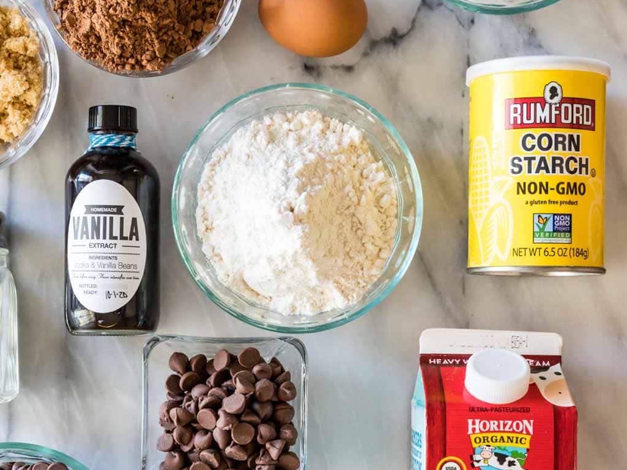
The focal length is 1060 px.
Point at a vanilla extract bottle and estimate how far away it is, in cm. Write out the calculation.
Position in the image: (111, 231)
Endpoints: (111, 333), (113, 106)
Size in pixels = √((113 − 111)² + (333 − 106)²) = 227 px
True size ≈ 11.6 cm
Distance from the camera = focal length × true size / size in pixels = 1060 × 11.6 / 227 = 54.2 cm
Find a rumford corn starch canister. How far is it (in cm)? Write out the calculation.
Position in the image: (537, 165)
Endpoints: (534, 271), (539, 55)
Size in pixels = √((539 − 534)² + (271 − 55)²) = 216 px
True size ≈ 10.7 cm
Distance from the camera = focal length × true size / size in pixels = 1060 × 10.7 / 216 = 52.5 cm
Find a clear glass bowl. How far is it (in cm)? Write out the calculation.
Position in the image: (330, 107)
Endpoints: (176, 235), (413, 164)
Size in pixels = √((413 − 176)² + (235 − 164)²) = 247 px
True size ≈ 13.1 cm
Distance from the camera = focal length × true size / size in pixels = 1060 × 13.1 / 247 = 56.2 cm
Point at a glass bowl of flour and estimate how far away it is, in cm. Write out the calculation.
Position in the image: (297, 208)
Endpoints: (174, 226), (420, 191)
Size in pixels = √((420 − 174)² + (226 − 191)²) = 248 px
True size ≈ 12.7 cm
Distance from the camera = focal length × true size / size in pixels = 1060 × 12.7 / 248 = 54.3 cm
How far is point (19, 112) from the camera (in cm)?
54.6
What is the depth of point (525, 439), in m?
0.518
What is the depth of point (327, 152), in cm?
53.1
